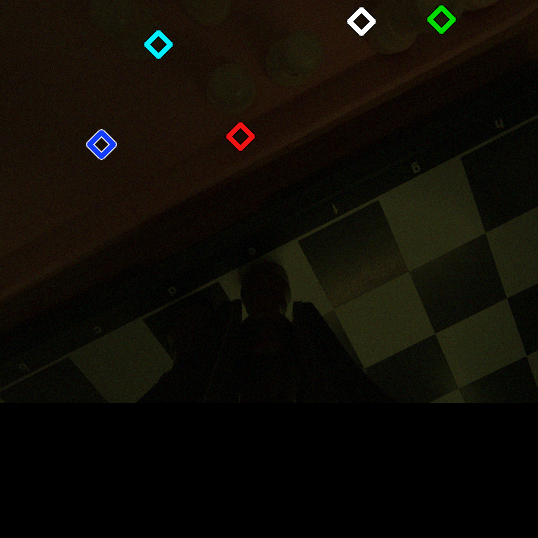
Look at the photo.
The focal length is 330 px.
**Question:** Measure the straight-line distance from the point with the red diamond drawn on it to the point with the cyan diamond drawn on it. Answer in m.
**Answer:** approximately 0.040 m

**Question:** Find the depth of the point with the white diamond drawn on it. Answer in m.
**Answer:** approximately 0.111 m

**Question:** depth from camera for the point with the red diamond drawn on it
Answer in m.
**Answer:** approximately 0.117 m

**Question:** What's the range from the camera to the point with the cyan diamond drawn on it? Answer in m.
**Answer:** approximately 0.104 m

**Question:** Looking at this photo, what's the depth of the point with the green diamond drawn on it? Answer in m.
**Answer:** approximately 0.085 m

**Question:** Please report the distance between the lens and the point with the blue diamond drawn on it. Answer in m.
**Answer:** approximately 0.115 m

